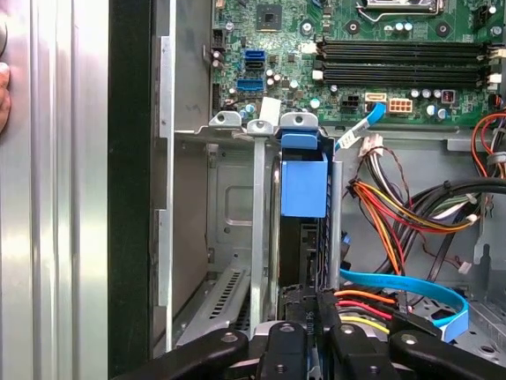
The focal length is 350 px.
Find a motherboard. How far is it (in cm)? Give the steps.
Pixel: (333, 36)
Edge pixels: (212, 41), (502, 41)
Size in the image = 502 - 212 = 290 px
Actual size ≈ 24.7 cm
Depth = focal length × actual size / size in the image = 350 × 24.7 / 290 = 29.8 cm
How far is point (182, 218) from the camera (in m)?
0.24
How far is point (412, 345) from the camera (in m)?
0.10
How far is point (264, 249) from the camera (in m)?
0.17
